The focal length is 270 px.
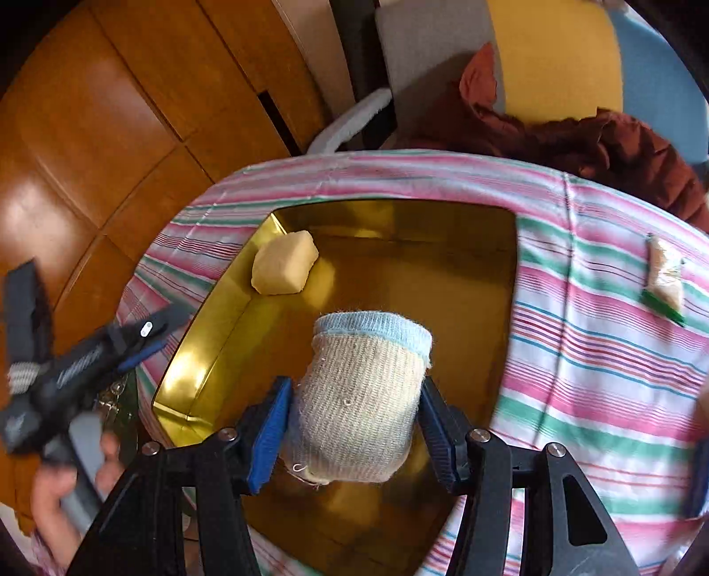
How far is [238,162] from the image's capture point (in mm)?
852

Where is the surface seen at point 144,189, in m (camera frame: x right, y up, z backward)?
(-0.634, 0.366, -0.589)

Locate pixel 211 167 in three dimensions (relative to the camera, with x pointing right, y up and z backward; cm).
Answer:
(-49.4, 49.7, -76.8)

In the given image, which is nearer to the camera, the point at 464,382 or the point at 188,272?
the point at 464,382

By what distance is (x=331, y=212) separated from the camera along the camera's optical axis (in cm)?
28.4

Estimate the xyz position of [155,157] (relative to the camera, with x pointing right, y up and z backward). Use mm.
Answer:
(-613, 472, -581)

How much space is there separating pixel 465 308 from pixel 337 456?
16.1 centimetres

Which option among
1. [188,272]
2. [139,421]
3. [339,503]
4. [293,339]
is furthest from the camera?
[188,272]

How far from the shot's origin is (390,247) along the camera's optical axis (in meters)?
0.271

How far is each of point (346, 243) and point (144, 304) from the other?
1.496 ft

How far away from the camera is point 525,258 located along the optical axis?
8.19 inches

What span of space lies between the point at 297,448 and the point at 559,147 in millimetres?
657

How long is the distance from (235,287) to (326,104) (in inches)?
50.78

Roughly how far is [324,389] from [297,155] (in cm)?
123.6

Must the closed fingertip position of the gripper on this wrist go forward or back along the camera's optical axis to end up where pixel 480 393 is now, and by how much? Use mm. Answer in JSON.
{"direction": "forward", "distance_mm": 40}

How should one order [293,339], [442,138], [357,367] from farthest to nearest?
[442,138] > [293,339] > [357,367]

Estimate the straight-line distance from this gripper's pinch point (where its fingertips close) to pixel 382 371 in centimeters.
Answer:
3.5

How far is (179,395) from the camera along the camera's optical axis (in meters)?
0.238

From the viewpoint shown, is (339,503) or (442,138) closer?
(339,503)

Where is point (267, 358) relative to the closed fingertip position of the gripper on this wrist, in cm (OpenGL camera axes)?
(-8.4, -1.1, -12.6)

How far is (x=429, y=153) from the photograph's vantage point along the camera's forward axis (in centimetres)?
34.8

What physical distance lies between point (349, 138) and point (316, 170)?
0.875ft

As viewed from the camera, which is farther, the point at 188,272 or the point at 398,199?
the point at 188,272

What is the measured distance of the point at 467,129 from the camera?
468 mm

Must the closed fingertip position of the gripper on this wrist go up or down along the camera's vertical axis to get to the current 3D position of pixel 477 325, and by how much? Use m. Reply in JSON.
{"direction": "up", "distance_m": 0.024}

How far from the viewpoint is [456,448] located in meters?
0.065

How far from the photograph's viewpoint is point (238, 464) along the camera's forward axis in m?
0.062
